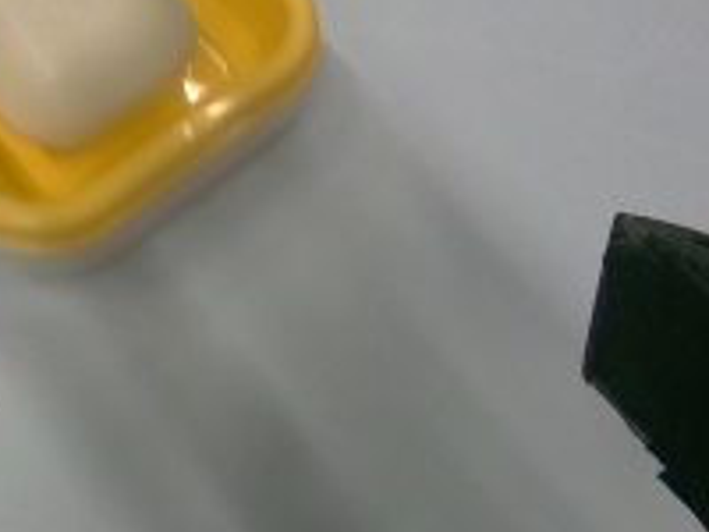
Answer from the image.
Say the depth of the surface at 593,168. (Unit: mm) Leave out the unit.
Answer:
226
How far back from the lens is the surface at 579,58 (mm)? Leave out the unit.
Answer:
236
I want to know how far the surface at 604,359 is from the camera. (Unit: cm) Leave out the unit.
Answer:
10
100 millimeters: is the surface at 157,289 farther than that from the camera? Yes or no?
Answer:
Yes
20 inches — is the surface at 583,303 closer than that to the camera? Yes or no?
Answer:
Yes
